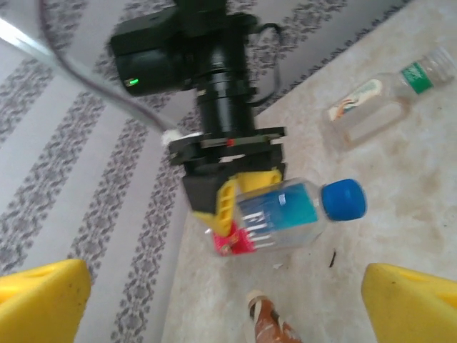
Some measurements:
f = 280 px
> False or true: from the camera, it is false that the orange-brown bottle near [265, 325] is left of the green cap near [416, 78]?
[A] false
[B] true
A
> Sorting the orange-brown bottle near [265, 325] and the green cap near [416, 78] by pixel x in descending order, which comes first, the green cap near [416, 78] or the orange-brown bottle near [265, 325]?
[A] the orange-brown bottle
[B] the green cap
B
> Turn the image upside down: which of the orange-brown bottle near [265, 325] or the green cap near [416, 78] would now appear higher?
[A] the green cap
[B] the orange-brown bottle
B
